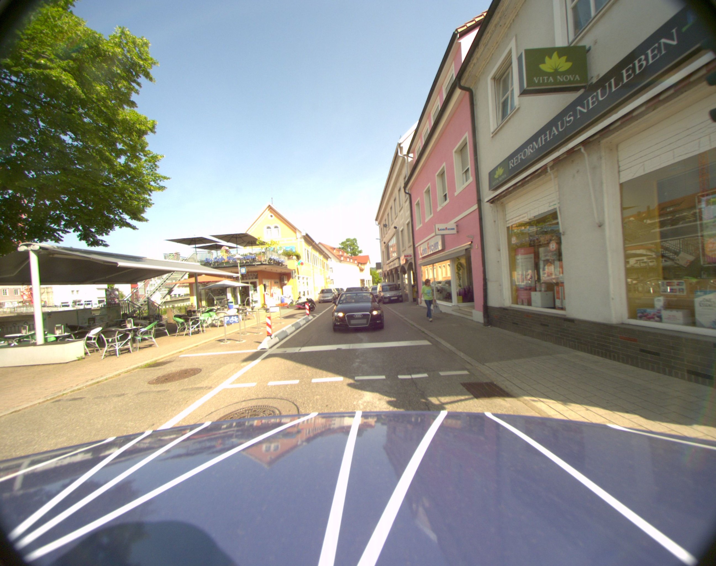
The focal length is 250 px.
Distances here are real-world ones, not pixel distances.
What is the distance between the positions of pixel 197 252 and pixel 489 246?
20.6 m

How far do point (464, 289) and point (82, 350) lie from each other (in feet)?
45.7

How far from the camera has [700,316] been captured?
124 inches

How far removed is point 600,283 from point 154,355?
1082 cm

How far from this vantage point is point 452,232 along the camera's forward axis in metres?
9.53

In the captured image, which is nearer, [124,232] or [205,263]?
[124,232]

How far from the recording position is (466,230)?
8831 millimetres

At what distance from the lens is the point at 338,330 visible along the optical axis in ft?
27.0

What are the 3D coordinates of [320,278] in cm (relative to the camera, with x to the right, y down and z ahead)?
(-668, -124, 4258)

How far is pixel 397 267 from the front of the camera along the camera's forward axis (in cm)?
2320

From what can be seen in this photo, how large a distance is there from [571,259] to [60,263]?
14192 millimetres

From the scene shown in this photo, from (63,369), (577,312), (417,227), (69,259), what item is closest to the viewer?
(577,312)

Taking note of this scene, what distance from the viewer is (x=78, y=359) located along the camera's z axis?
7.11 meters

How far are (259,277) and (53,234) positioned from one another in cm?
1157

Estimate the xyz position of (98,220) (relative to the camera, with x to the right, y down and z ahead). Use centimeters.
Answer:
(-866, -216, 835)

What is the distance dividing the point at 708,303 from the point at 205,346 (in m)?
11.1

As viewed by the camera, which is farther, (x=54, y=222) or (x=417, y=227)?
(x=417, y=227)

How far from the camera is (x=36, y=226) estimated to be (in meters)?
7.90

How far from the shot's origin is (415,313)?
13554mm

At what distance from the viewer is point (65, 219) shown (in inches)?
322

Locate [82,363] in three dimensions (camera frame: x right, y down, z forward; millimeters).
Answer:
(-8047, 2260, 7313)

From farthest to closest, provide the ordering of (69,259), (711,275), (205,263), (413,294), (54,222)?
(205,263) → (413,294) → (54,222) → (69,259) → (711,275)
